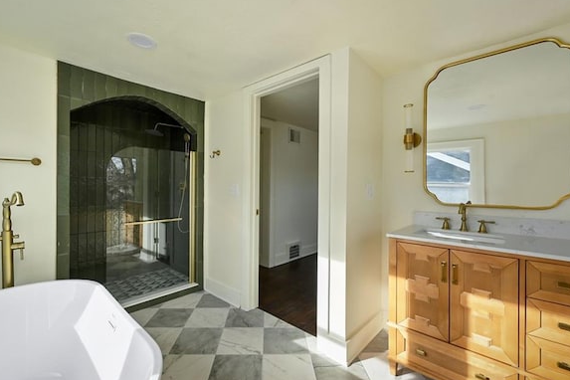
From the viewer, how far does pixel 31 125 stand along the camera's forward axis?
1804 millimetres

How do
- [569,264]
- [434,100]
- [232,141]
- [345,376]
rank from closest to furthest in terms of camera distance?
[569,264] < [345,376] < [434,100] < [232,141]

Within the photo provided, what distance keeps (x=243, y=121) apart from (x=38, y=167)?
1.69 metres

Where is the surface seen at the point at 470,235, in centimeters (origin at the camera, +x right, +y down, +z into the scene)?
(124, 31, 179)

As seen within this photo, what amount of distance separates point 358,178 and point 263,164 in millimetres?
2129

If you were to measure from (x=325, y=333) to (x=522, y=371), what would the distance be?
105 cm

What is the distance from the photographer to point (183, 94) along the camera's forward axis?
2648mm

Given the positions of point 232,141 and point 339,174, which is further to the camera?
point 232,141

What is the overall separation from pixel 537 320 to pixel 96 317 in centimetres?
232

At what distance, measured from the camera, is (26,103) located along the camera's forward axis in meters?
1.78

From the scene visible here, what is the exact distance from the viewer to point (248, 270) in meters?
2.49

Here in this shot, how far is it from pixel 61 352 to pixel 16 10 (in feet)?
6.60

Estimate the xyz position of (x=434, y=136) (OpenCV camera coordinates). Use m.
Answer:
(1.15, -0.41, 2.04)

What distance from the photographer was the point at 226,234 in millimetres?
2720

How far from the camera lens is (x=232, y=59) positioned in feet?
6.32

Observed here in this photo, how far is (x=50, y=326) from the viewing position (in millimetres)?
1502

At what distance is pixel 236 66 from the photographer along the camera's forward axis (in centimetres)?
204

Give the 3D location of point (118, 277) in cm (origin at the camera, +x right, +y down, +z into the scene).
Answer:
(-185, 97, 274)

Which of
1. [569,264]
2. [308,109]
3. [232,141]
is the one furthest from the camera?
[308,109]

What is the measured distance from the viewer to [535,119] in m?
1.68

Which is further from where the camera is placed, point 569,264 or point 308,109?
point 308,109

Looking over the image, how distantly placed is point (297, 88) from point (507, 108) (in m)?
1.65
